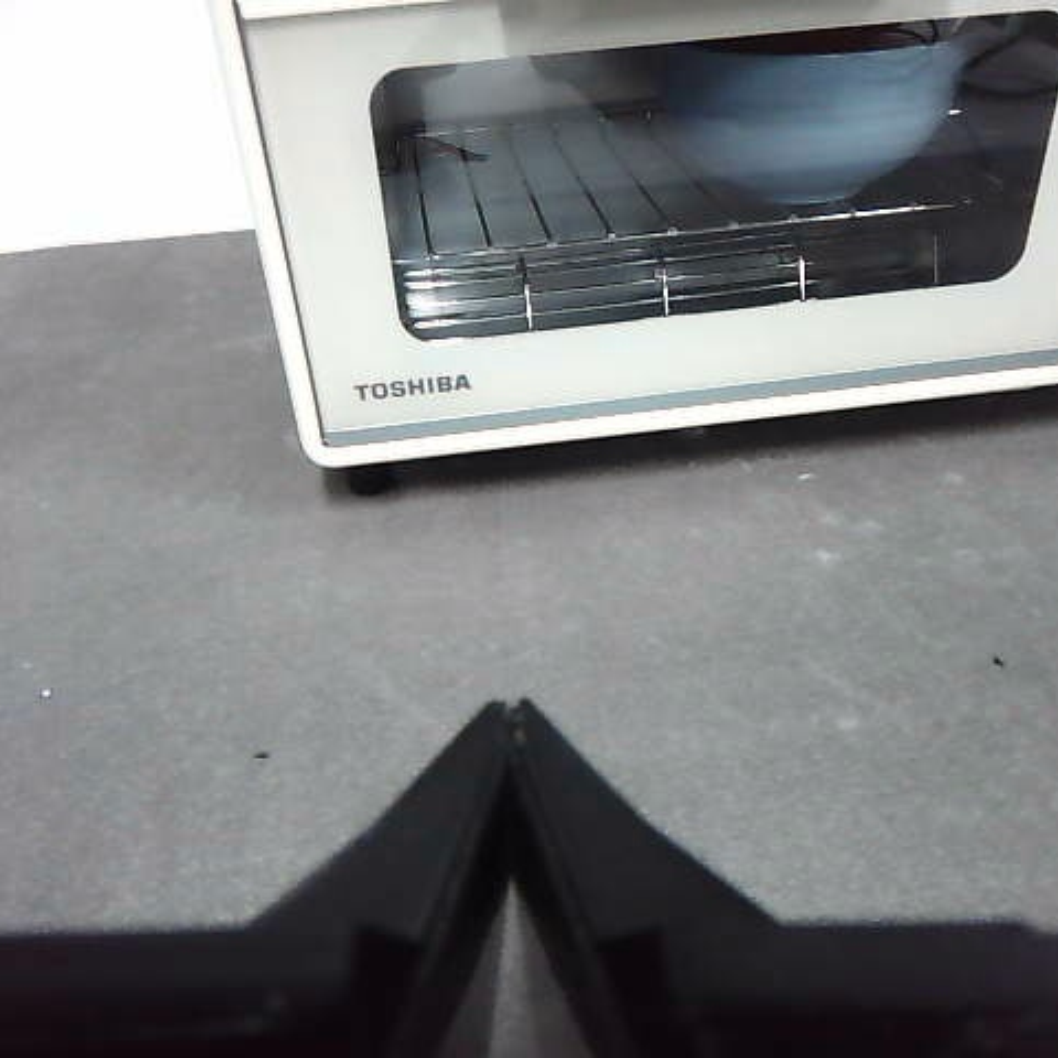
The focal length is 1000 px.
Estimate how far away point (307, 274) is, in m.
0.328
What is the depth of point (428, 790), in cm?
10.3
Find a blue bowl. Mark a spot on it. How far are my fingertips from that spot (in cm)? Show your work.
Where the fingertips would meet: pixel (516, 771), depth ≈ 12.3 cm
Blue bowl: pixel (803, 131), depth ≈ 32.2 cm
Ahead = object depth - fingertip depth = 32.2 - 12.3 = 19.9 cm
Right of the fingertips ≈ 9.4 cm
Down from the fingertips ≈ -15.8 cm
Straight-line distance = √(ahead² + right² + down²) = √(19.9² + 9.4² + (-15.8)²) = 27.1 cm
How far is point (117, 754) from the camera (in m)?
0.286
